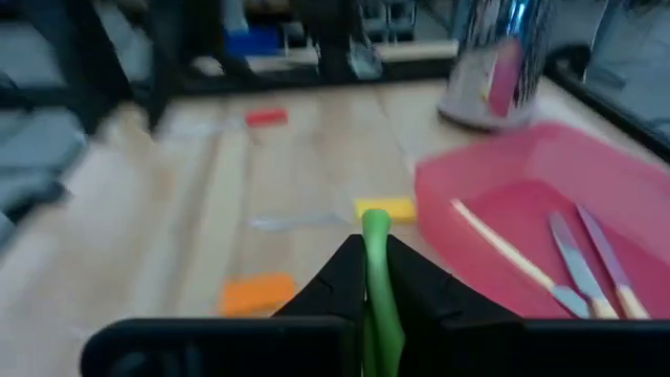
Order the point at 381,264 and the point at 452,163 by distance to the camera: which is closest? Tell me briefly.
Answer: The point at 381,264, it seems.
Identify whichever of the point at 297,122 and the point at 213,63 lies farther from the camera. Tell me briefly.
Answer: the point at 213,63
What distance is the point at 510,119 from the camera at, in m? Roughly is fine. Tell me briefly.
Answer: Close to 0.44 meters.
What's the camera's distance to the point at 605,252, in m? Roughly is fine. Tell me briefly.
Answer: That's 0.29 meters.
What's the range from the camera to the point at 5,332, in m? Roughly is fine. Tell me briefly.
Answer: The camera is 0.26 meters from the point at 5,332.
